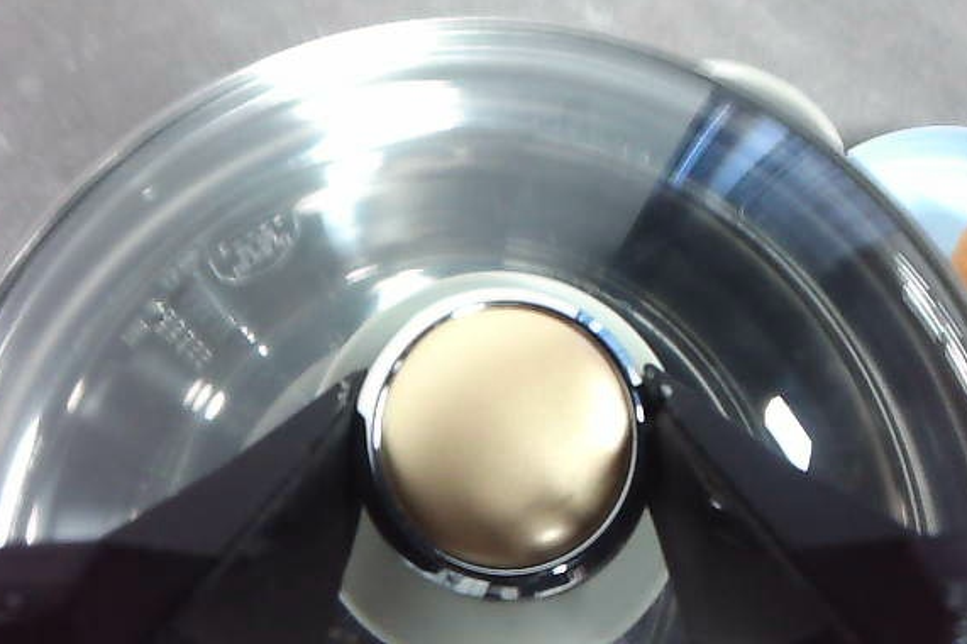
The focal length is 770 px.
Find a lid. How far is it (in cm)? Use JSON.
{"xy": [380, 173], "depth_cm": 19.6}
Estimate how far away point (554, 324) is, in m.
0.111
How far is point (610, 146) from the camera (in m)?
0.196
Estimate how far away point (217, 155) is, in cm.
18.5
